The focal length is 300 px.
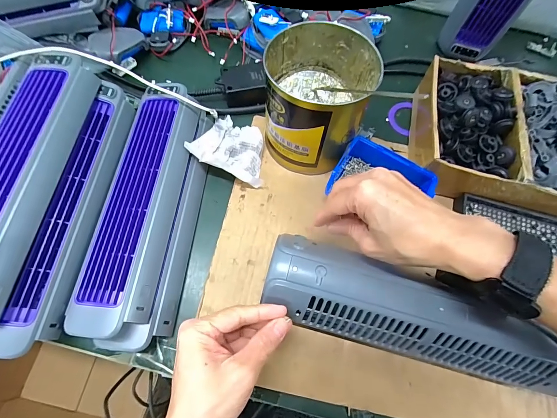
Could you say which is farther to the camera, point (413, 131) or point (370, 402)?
point (413, 131)

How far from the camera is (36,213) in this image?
0.944 ft

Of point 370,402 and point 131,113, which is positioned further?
point 131,113

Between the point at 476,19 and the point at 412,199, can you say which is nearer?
the point at 412,199

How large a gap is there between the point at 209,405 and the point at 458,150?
355 millimetres

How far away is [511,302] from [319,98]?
0.29 meters

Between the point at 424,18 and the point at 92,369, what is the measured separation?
119.5 cm

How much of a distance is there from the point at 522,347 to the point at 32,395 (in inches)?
44.98

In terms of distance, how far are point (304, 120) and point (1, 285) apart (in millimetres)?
329

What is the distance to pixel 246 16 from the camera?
17.71 inches

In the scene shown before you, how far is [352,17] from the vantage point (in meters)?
0.43

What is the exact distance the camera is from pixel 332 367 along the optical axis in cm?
31.0

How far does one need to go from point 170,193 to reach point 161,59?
26.0cm

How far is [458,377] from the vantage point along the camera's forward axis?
12.27 inches

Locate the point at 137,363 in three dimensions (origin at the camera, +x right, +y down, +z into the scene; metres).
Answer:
(-0.146, 0.160, 0.306)

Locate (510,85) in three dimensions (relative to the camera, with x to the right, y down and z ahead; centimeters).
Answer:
(29.3, -15.6, 37.4)

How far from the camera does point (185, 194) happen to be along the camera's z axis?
35.2 centimetres

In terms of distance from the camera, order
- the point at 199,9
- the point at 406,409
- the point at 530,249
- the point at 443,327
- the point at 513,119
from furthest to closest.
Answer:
the point at 199,9 > the point at 513,119 > the point at 406,409 > the point at 443,327 > the point at 530,249

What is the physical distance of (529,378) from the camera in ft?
0.88

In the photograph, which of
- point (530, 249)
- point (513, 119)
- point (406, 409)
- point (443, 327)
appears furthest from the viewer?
point (513, 119)

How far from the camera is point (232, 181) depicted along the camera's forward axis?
0.38m

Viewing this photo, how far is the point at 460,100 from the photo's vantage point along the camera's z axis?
1.149 feet

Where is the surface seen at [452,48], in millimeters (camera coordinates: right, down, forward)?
(275, -254, 468)
